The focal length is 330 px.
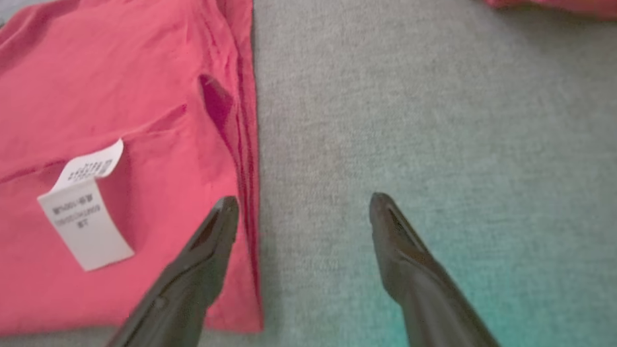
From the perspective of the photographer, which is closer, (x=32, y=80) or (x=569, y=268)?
(x=569, y=268)

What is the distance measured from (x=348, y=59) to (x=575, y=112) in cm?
9.1

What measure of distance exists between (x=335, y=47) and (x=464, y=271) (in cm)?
11.3

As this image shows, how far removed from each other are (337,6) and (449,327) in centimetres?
16.3

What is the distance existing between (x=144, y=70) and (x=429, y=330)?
7.31 inches

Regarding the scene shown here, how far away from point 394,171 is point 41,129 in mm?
197

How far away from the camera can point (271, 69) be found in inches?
6.34

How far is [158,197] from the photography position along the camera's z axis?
132 mm

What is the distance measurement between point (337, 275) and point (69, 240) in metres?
0.104

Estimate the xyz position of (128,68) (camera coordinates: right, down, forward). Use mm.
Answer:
(-104, -61, 185)

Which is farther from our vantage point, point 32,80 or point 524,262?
point 32,80

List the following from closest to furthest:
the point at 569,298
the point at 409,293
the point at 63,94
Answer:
the point at 409,293
the point at 569,298
the point at 63,94

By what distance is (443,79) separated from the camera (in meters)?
0.138

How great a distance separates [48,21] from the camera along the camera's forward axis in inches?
9.16

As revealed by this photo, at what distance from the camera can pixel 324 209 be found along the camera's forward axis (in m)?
0.123

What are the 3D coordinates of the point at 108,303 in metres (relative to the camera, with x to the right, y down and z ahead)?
(-0.074, 0.048, 0.116)

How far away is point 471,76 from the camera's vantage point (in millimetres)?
136

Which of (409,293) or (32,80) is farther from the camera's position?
(32,80)

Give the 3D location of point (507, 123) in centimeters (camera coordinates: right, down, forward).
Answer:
(7.4, -1.9, 12.3)

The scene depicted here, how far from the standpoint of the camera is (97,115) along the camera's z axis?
0.173m

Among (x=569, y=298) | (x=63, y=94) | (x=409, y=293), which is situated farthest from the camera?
(x=63, y=94)

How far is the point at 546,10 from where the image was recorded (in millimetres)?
143

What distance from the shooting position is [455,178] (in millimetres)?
118
